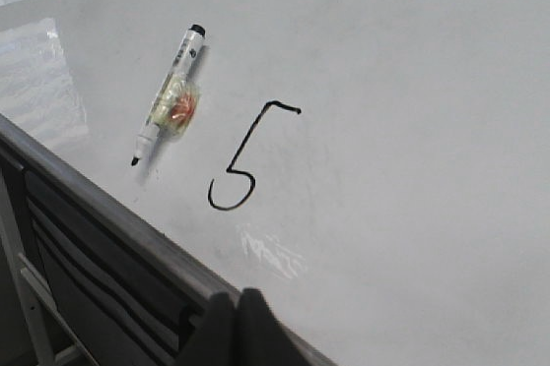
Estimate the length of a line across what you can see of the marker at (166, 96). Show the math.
Actual size ≈ 13.1 cm
Edge pixels: (135, 165), (200, 25)
Size in the image = √((200 - 135)² + (165 - 25)²) = 154 px
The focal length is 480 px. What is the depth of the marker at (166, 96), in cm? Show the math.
Depth = focal length × actual size / size in the image = 480 × 13.1 / 154 = 40.8 cm
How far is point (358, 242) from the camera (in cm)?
29.7
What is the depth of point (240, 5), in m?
0.423
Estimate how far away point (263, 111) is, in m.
0.373
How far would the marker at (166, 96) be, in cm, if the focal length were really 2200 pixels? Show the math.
Depth = focal length × actual size / size in the image = 2200 × 13.1 / 154 = 187.1 cm
